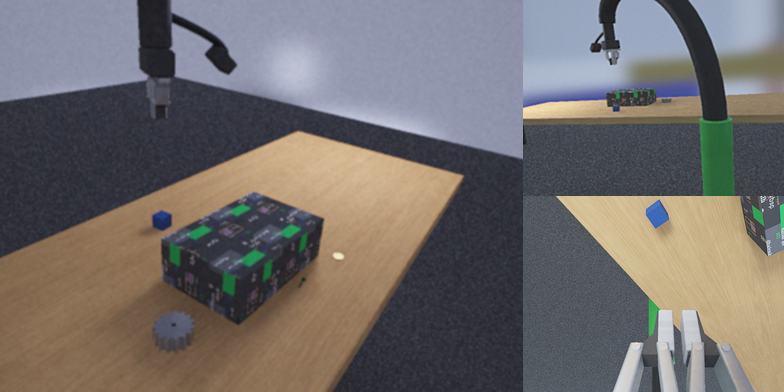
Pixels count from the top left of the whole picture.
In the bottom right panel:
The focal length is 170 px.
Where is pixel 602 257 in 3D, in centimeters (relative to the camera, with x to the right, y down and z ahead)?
(-40.4, -28.6, 139.4)

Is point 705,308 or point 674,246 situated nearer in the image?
point 674,246

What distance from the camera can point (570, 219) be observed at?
118.5 centimetres

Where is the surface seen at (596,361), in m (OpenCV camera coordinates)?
(-0.838, 0.995, 2.606)

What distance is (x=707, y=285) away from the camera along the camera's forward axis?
0.38 meters

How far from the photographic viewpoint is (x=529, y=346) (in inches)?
89.78

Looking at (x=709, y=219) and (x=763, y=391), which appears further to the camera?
(x=763, y=391)

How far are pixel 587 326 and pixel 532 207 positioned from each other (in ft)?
4.18

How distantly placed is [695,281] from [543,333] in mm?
2250

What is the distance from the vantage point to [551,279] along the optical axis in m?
1.53

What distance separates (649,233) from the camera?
0.967 ft

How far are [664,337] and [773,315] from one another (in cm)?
47.4

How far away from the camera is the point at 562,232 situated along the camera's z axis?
1249 mm

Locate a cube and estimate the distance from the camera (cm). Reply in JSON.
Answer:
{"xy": [657, 214], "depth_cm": 24.9}

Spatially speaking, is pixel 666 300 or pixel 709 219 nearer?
pixel 709 219

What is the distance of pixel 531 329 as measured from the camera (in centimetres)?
203.3

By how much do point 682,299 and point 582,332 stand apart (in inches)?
77.44

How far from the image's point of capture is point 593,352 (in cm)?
243.6
